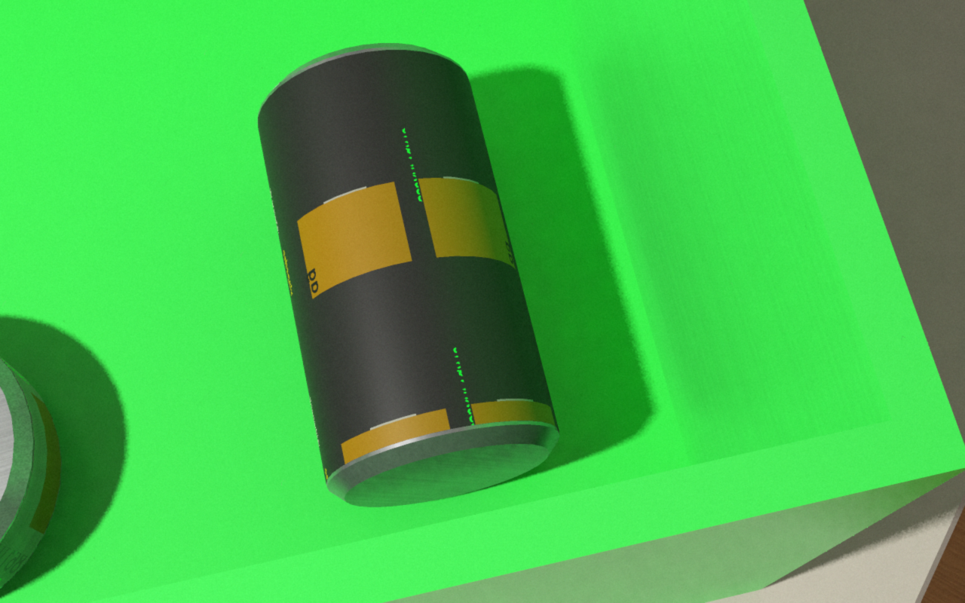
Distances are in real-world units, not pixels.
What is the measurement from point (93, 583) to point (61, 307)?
0.288 feet

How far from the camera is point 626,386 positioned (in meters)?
0.400

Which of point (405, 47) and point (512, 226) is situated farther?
point (512, 226)

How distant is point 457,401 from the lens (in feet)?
1.082

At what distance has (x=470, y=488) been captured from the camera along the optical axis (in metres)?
0.379

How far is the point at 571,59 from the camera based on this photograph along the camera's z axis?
0.438m

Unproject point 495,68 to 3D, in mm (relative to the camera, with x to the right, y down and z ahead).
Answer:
(4, -79, 437)

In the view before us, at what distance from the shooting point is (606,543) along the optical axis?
0.711 ft

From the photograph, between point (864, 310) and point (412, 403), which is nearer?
point (864, 310)

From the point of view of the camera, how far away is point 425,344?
1.097 ft

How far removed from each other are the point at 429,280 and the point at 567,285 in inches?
3.19

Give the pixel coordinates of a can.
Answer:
(402,278)

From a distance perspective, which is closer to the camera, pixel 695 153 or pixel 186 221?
pixel 695 153

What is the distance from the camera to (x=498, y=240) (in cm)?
36.1

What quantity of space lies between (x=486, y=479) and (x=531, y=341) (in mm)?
44

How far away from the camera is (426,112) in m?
0.361

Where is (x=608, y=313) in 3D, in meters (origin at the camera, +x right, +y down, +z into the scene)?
(0.040, 0.004, 0.408)

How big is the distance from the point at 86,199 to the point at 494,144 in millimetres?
135
